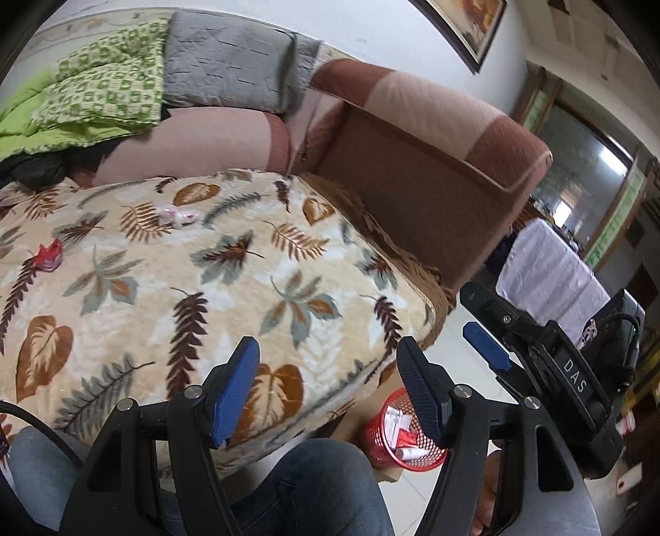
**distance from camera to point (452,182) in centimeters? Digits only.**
62.8

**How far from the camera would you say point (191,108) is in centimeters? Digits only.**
61.7

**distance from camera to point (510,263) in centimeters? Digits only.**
140.2

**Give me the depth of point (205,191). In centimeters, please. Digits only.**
61.8

